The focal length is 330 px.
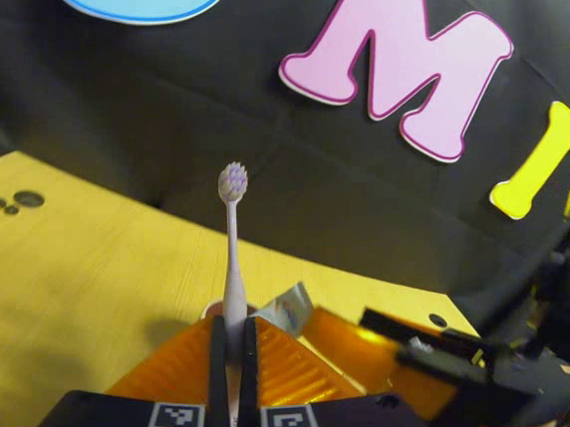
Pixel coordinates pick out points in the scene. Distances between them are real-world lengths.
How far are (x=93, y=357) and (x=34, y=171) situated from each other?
410mm

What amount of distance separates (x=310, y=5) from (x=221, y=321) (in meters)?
0.426

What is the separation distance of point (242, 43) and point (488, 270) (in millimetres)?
855

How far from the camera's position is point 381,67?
40.3 centimetres

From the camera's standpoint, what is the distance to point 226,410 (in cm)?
7.3

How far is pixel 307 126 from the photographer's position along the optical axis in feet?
1.497

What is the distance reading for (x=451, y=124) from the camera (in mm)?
471

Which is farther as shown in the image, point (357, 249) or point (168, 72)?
point (357, 249)

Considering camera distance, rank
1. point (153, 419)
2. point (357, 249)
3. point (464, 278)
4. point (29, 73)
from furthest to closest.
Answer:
point (464, 278) > point (357, 249) > point (29, 73) > point (153, 419)

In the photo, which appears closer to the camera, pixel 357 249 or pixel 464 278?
pixel 357 249

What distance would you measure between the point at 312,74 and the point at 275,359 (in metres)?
0.408

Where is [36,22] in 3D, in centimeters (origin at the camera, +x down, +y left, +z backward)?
(-31.9, 35.9, -28.1)

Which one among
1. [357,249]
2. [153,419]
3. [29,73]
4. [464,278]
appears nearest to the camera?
[153,419]

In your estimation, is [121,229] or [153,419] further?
[121,229]

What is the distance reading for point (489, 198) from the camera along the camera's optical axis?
23.13 inches

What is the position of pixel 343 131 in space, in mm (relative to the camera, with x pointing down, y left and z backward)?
(-138, -91, -466)

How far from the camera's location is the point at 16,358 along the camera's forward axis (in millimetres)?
184

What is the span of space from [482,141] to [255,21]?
455mm

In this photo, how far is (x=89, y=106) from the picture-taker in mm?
398

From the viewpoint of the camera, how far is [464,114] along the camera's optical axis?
1.514ft

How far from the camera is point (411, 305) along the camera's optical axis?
660 millimetres

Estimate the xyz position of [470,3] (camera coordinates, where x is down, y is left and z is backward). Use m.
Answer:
(-0.367, -0.328, -0.345)

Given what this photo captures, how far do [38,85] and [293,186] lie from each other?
18.38 inches
